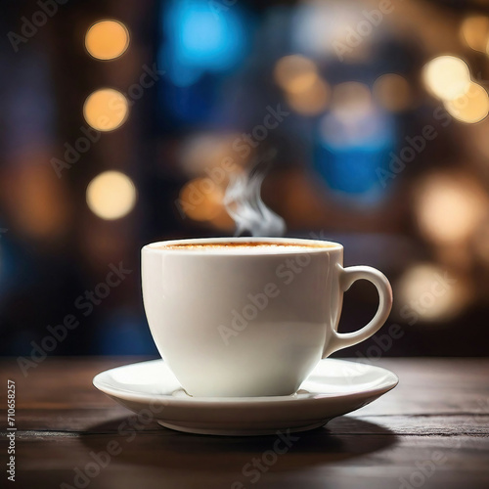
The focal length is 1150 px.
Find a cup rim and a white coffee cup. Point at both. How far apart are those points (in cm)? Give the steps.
Cup rim: at (235, 252), depth ≈ 54.2 cm
White coffee cup: at (249, 310), depth ≈ 53.6 cm
Difference across the image ≈ 2.8 cm
Depth difference = 54.2 - 53.6 = 0.6 cm
Total distance = sqrt(difference across the image^2 + depth difference^2) = sqrt(2.8^2 + 0.6^2) = 2.9 cm
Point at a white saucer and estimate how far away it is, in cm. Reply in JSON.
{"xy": [245, 411], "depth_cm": 50.9}
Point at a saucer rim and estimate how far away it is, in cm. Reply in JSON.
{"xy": [242, 399], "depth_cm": 51.4}
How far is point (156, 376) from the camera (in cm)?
60.9
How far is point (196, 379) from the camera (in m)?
0.560
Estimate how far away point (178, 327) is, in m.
0.551
